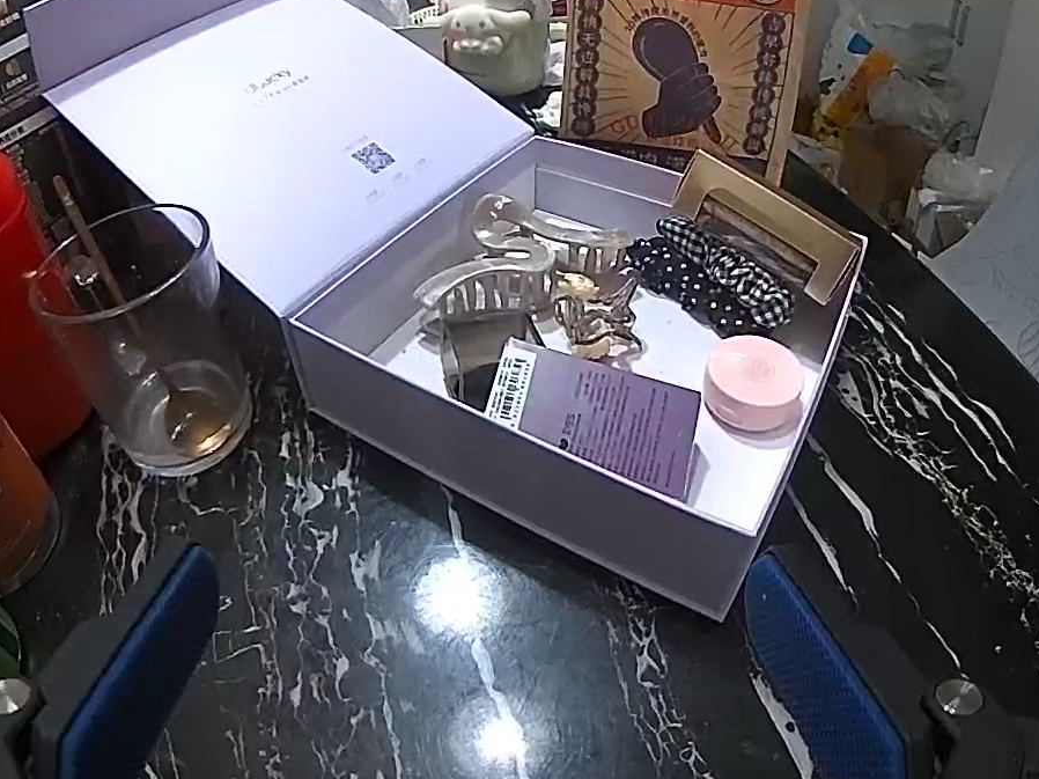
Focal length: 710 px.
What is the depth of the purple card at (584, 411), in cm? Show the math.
Actual size ≈ 9.0 cm
Opposite edges: (494, 382), (694, 448)
Size in the image = √((694 − 494)² + (448 − 382)²) = 211 px
Depth = focal length × actual size ÷ size in the image = 710 × 9.0 ÷ 211 = 30.3 cm
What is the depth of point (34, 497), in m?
0.283
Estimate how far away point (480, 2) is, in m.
0.559
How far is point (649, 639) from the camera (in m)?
0.255
